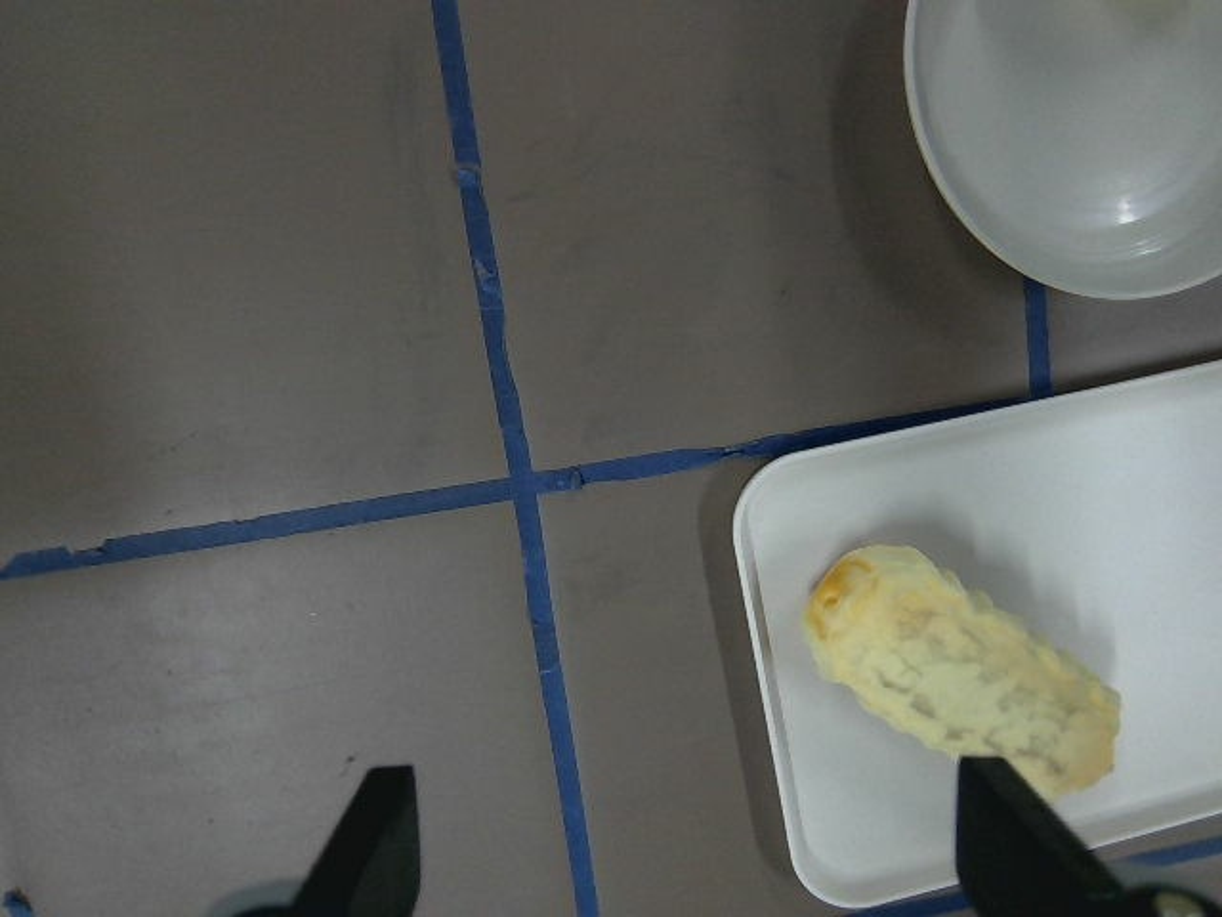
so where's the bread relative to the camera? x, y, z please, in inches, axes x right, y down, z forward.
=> (5.1, 3.4, 14.5)
